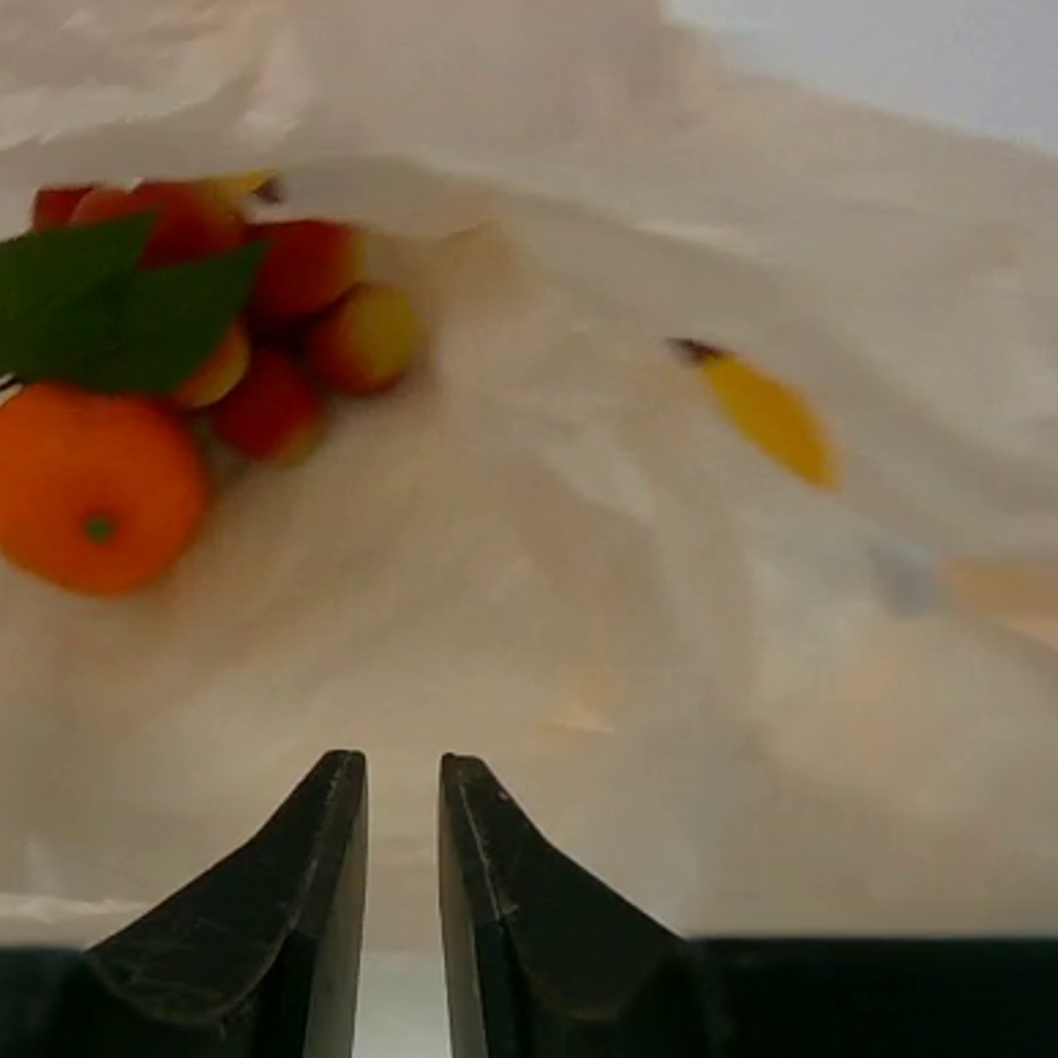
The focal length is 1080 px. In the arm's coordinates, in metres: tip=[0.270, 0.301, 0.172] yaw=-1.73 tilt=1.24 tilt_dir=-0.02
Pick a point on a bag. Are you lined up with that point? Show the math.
Bag: at (903, 691)
Going straight down, the gripper lands at: (662, 904)
Gap right in the picture ≈ 0.071 m
Gap up in the picture ≈ 0.054 m
Picture right, in the arm's axes = (cos(yaw), sin(yaw)) = (cos(-1.73), sin(-1.73)) = (-0.159, -0.987)
Picture up, in the arm's axes = (-sin(yaw), cos(yaw)) = (0.987, -0.159)
Move = gap right × picture right + gap up × picture up = 0.071 × (-0.159, -0.987) + 0.054 × (0.987, -0.159) = (0.042, -0.079) m
Goal = tip + move = (0.270, 0.301) + (0.042, -0.079) = (0.312, 0.222) m
Distance to move = √(0.042² + (-0.079)²) = 0.089 m
Lined up (within 0.02 m)? 0.089 ≥ 0.02, so no
